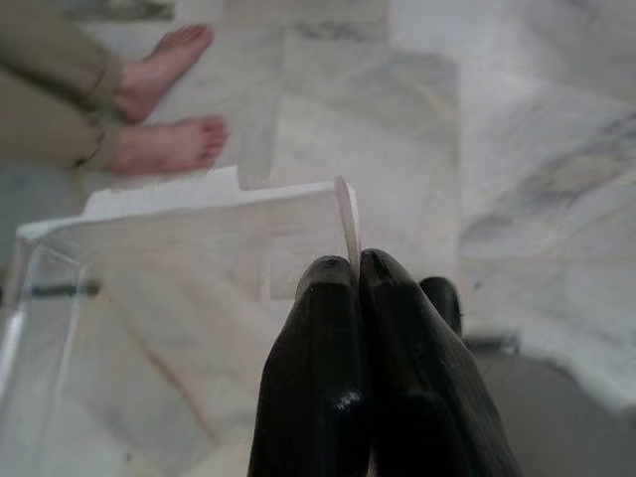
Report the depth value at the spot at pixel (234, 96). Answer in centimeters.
76.3 cm.
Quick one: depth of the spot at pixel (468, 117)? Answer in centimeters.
69.6 cm.
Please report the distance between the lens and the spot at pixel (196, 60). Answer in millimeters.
797 mm.
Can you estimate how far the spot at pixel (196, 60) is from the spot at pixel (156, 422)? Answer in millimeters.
671 mm.
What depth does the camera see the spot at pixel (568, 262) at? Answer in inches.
24.6 in.
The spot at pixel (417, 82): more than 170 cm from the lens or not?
No.
